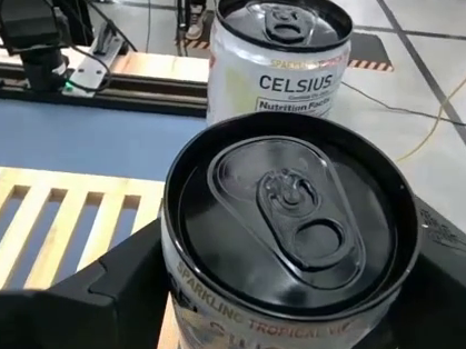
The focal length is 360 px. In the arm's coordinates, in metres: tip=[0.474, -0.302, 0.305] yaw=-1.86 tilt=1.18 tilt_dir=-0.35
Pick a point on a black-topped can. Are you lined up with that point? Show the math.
Black-topped can: at (287, 221)
Going straight down, the gripper lands at: (275, 233)
Error right in the image ≈ -0.003 m
Error up in the image ≈ -0.014 m, after correcting for the viewing angle (in raw pixels, the point is above the landing spot)
Image right, in the arm's axes = (cos(yaw), sin(yaw)) = (cos(-1.86), sin(-1.86)) = (-0.285, -0.958)
Image up, in the arm's axes = (-sin(yaw), cos(yaw)) = (0.958, -0.285)
Move = error right × image right + error up × image up = -0.003 × (-0.285, -0.958) + (-0.014) × (0.958, -0.285) = (-0.013, 0.007) m
Goal = tip + move = (0.474, -0.302) + (-0.013, 0.007) = (0.461, -0.295) m
Distance to move = √((-0.013)² + 0.007²) = 0.015 m
Lined up (within 0.02 m)? 0.015 < 0.02, so yes
